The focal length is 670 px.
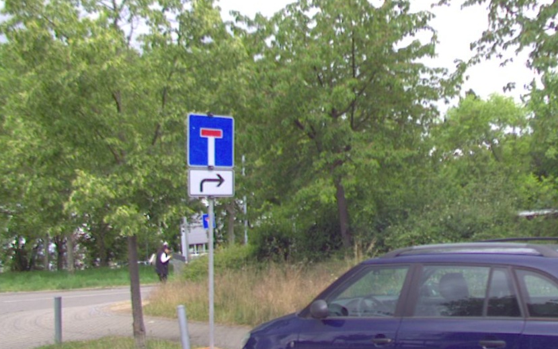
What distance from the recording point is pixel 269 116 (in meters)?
12.5

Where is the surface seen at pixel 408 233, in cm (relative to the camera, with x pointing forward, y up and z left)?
(1143, -99, -226)

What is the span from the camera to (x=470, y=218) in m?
10.8

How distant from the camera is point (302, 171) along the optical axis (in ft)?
43.5

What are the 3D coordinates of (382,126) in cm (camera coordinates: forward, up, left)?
(1358, 95, -213)

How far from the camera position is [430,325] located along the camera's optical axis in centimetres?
454

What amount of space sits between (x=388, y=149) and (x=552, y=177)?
147 ft

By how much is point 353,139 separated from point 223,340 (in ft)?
12.8

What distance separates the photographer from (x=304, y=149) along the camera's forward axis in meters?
13.8

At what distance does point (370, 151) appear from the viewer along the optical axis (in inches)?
467

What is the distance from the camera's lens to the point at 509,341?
4023mm

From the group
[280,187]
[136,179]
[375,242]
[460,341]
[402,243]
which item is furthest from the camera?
[280,187]

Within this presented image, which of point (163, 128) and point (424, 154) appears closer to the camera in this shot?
point (163, 128)

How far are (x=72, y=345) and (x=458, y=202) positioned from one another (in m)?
7.59

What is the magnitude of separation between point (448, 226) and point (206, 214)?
402 centimetres

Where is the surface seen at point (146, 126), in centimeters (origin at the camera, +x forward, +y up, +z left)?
(922, 61, 172)

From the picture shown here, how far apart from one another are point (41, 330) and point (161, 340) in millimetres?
4339

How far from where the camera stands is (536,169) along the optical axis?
2365 inches

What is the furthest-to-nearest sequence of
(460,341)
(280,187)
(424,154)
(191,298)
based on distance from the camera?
(191,298) → (424,154) → (280,187) → (460,341)

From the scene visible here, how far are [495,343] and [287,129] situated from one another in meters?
7.50

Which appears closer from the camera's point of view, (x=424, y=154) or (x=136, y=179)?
(x=136, y=179)

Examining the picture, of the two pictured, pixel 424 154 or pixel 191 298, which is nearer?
pixel 424 154

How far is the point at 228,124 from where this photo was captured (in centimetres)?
827
